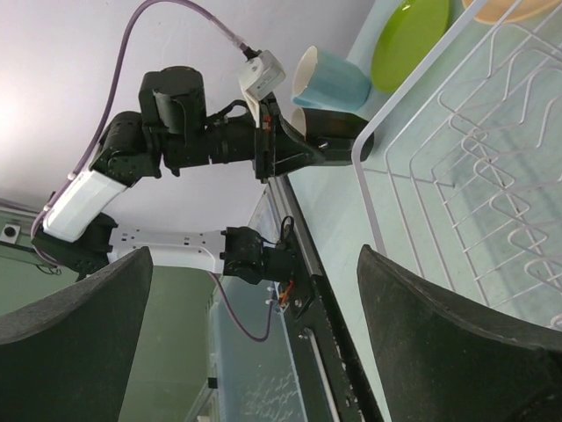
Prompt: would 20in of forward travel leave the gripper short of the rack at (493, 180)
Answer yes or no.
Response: No

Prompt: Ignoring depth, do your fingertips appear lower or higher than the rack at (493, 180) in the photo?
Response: Lower

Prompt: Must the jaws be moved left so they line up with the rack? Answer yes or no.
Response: No

